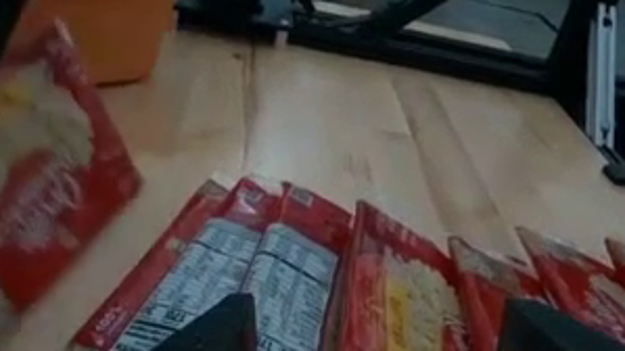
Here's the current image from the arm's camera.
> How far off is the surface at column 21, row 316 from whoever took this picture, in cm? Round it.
30 cm
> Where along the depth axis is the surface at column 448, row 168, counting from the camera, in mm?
533 mm
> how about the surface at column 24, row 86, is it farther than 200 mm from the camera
Yes
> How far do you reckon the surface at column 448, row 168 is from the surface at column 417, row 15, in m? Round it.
0.24 m
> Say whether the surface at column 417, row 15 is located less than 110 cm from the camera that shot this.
Yes
